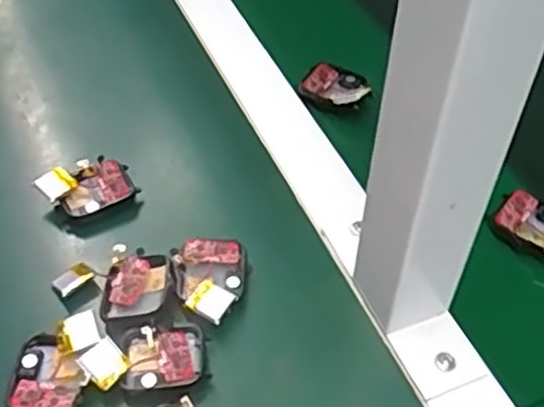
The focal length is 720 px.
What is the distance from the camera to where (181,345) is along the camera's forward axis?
368 millimetres

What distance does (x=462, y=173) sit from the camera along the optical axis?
0.989 ft

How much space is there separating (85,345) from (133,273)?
0.049 metres

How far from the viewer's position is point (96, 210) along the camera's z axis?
43.4 cm

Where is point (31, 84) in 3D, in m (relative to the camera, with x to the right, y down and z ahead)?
(-0.171, -0.085, 0.511)

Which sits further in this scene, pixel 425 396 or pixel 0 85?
pixel 0 85

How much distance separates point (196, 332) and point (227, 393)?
0.035 metres

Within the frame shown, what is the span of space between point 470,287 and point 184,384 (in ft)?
0.614

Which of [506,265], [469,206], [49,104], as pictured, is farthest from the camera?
[49,104]

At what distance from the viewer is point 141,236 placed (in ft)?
1.494

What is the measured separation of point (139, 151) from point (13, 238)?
0.101 m

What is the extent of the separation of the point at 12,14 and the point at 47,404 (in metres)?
0.345

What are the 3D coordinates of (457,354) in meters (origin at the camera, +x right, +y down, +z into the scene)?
(0.097, 0.079, 0.376)

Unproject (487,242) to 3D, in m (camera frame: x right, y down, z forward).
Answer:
(0.129, 0.023, 0.434)

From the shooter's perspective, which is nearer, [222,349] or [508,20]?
[508,20]

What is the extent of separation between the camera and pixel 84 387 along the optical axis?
1.145 ft

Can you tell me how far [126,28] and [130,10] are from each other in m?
0.015

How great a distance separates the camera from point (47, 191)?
433mm

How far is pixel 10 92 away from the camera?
503 mm

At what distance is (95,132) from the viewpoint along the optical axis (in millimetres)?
490

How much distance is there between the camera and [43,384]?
1.156ft

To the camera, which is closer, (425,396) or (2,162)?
(425,396)

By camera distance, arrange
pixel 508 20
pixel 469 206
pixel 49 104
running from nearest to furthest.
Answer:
pixel 508 20 < pixel 469 206 < pixel 49 104
